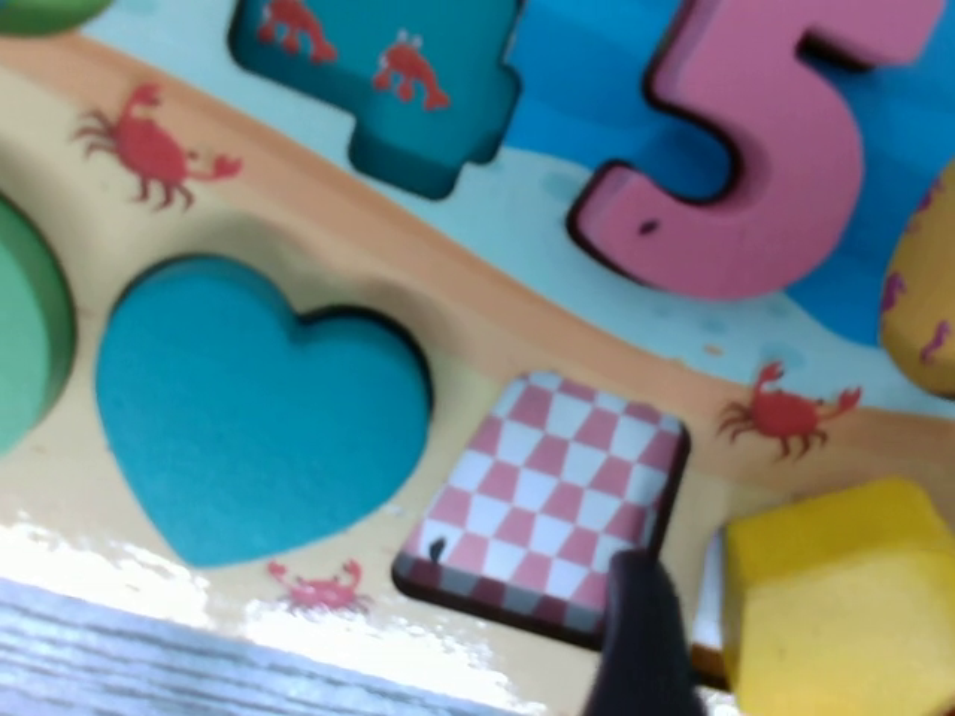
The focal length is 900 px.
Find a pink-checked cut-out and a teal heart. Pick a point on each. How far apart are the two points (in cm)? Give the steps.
Pink-checked cut-out: pixel (564, 478), depth ≈ 10.8 cm
Teal heart: pixel (266, 425), depth ≈ 9.2 cm
Gap in the image plane ≈ 3.3 cm
Depth gap = 10.8 − 9.2 = 1.6 cm
Distance = √(gap in the image plane² + depth gap²) = √(3.3² + 1.6²) = 3.7 cm
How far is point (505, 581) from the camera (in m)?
0.112
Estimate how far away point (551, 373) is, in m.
0.100
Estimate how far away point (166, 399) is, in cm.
9.0
